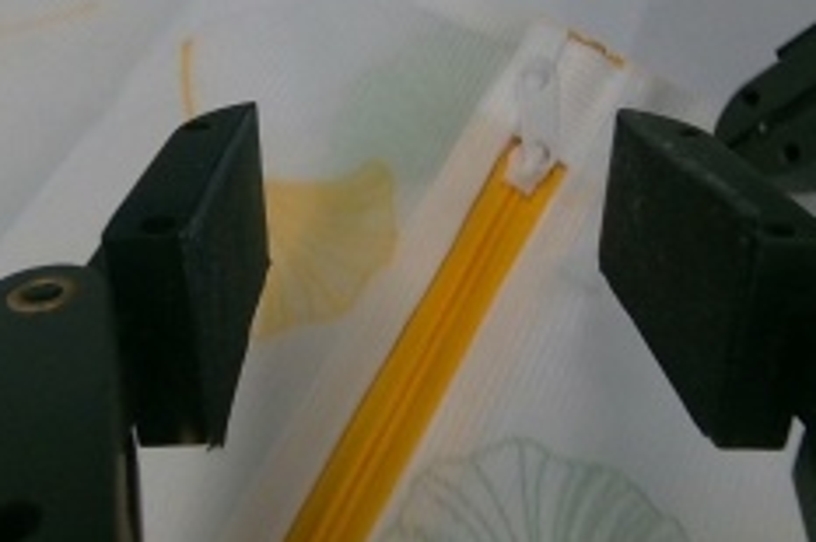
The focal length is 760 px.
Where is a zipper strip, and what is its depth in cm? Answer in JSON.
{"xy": [372, 456], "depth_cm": 11.7}
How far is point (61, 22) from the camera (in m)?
0.15
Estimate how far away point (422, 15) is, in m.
0.15
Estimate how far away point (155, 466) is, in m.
0.11
